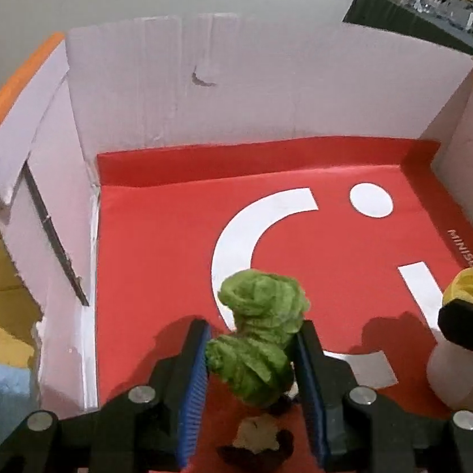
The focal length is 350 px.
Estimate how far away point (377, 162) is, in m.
0.25
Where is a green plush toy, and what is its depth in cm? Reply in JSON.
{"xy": [268, 305], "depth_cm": 10.9}
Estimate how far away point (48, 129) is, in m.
0.12
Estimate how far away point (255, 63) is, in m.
0.18
